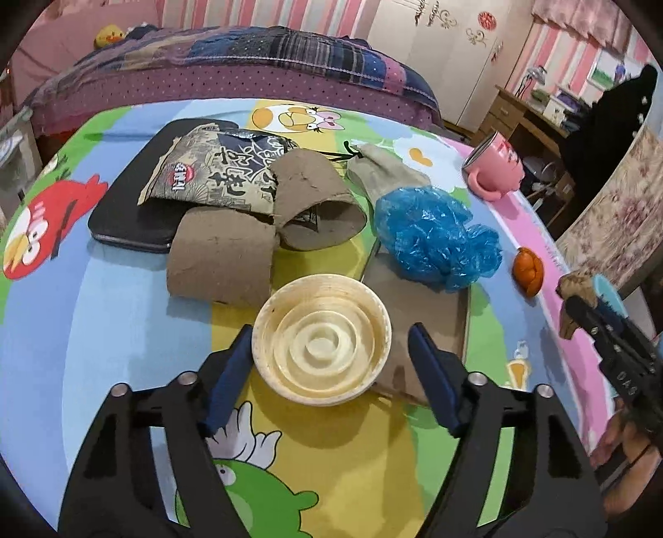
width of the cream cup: 5.8 cm
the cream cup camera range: 10.7 cm
